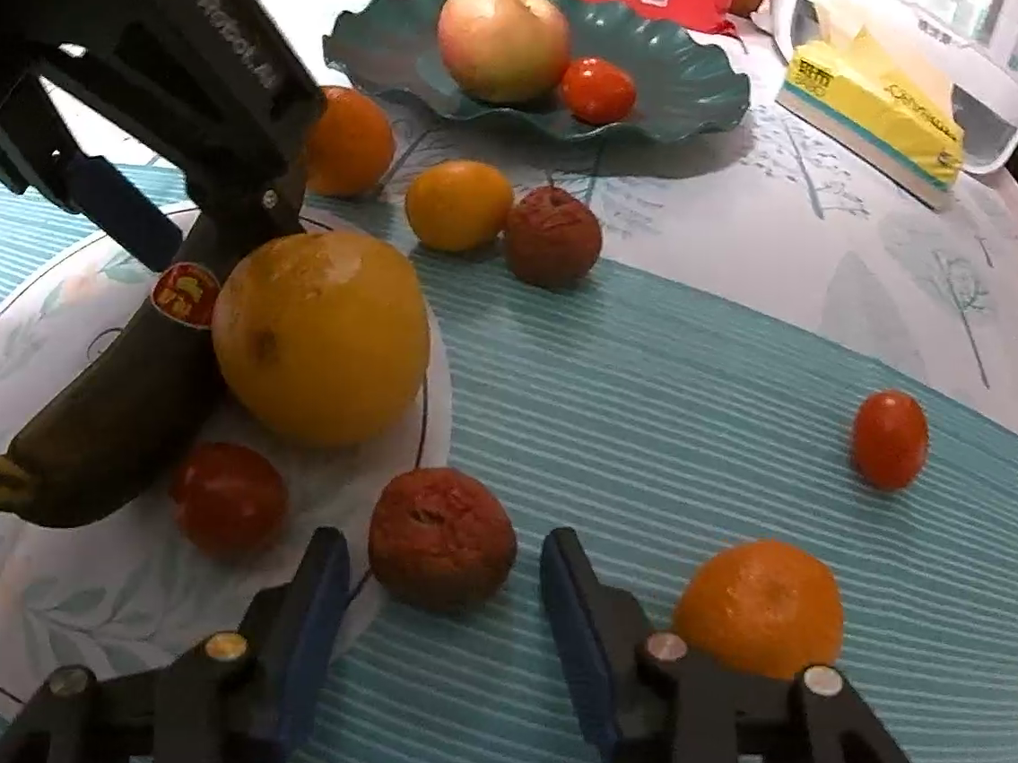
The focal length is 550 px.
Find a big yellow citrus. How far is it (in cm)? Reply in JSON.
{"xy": [320, 339], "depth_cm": 11.1}
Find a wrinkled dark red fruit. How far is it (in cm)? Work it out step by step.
Pixel: (441, 540)
Endpoints: (374, 511), (509, 571)
Apparent size = sqrt((509 - 374)**2 + (571 - 511)**2) = 148 px
Actual size ~ 3.1 cm
Depth = focal length * actual size / apparent size = 550 * 3.1 / 148 = 11.5 cm
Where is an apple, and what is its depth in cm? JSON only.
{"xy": [501, 39], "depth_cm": 20.2}
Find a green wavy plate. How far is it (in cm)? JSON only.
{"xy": [692, 95], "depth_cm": 25.2}
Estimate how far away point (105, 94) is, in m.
0.086
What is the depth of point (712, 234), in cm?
19.7
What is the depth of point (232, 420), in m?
0.148
